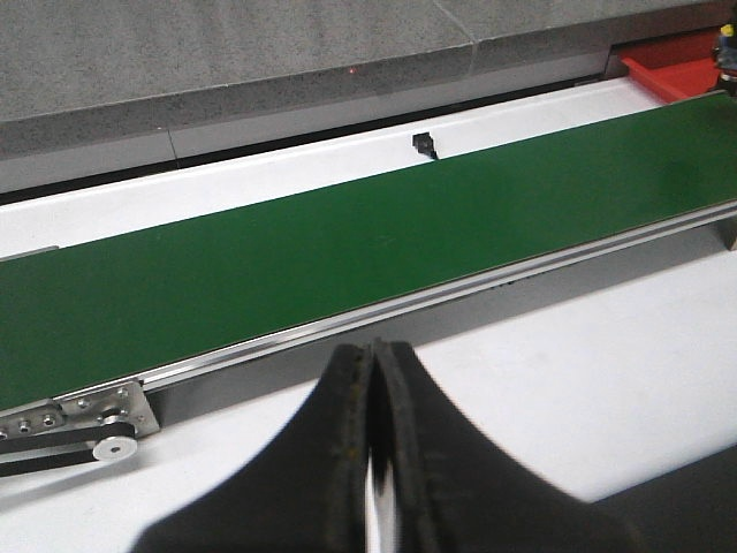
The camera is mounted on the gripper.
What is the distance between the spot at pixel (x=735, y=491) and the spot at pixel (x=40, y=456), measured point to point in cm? about 46.5 centimetres
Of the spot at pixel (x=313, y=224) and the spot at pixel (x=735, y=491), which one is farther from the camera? the spot at pixel (x=313, y=224)
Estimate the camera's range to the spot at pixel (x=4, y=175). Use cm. about 60.7 centimetres
